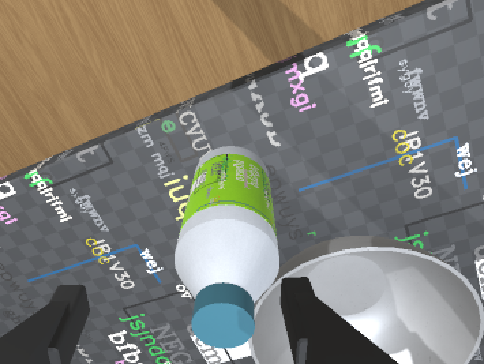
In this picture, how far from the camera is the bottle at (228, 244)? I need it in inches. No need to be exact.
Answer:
8
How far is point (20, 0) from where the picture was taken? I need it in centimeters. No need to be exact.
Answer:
96
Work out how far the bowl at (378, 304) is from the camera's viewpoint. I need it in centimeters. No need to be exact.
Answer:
37
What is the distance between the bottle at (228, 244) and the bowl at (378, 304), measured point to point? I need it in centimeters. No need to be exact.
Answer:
23
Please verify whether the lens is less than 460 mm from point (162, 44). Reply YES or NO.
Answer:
NO
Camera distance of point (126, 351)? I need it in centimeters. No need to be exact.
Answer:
41
